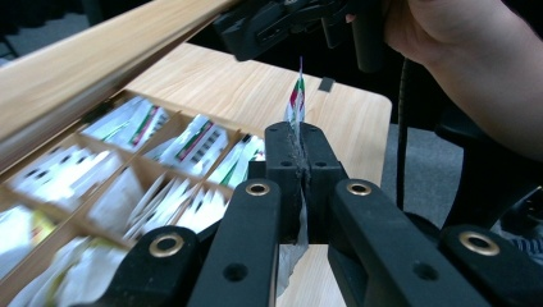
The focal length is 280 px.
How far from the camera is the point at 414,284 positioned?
46 millimetres

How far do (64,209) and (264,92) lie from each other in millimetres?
327

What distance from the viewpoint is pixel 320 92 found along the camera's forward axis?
477mm

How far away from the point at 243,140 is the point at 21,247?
0.186 m

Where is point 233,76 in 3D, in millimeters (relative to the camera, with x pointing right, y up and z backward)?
(-67, 138, -492)

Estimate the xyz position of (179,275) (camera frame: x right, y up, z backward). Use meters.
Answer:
(-0.017, -0.022, -0.051)

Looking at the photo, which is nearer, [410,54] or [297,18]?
[297,18]

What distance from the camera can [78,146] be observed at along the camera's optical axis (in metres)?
0.260

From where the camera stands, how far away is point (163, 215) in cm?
20.9

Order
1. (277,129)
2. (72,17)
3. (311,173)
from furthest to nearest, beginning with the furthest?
(72,17) → (277,129) → (311,173)

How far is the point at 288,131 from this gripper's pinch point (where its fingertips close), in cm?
1.2

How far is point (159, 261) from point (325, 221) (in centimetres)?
5.1

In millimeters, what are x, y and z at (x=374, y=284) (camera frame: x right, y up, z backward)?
(21, -26, -55)

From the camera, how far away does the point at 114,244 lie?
192 mm

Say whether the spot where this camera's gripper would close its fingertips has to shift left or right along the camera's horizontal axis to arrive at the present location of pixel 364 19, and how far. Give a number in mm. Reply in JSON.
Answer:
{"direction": "right", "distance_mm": 64}

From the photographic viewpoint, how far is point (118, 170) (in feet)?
0.760

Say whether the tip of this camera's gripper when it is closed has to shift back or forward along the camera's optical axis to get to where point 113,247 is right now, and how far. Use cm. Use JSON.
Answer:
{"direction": "forward", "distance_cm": 7.8}

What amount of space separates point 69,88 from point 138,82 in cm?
43.6

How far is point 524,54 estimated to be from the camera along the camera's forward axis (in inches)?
8.57

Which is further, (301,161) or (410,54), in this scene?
(410,54)

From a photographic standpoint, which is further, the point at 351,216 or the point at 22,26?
the point at 22,26

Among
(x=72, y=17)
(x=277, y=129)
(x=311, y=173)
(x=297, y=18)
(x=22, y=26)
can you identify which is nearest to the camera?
(x=311, y=173)

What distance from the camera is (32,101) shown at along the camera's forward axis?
6.0cm

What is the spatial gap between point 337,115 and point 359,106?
0.050 meters

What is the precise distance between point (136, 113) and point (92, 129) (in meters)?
0.042

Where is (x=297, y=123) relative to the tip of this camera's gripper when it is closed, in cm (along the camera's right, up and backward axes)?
(0.1, 1.4, -0.1)

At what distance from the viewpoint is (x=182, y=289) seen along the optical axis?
0.050 m
